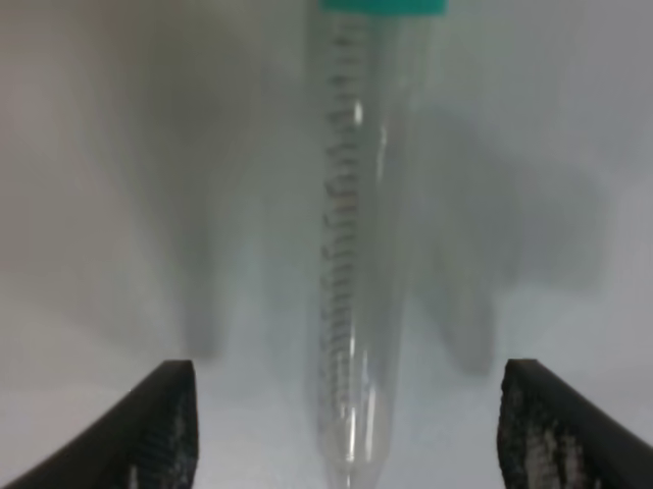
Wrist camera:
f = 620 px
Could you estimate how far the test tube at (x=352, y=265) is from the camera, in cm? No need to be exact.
Depth: 13 cm.

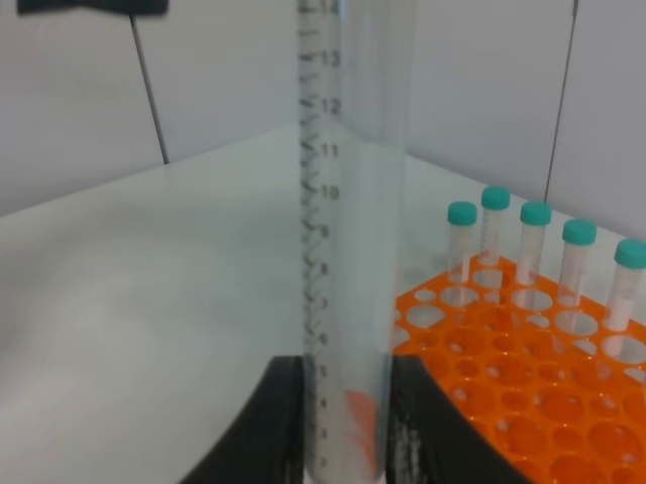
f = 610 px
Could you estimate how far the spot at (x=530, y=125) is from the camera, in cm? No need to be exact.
Depth: 72 cm.

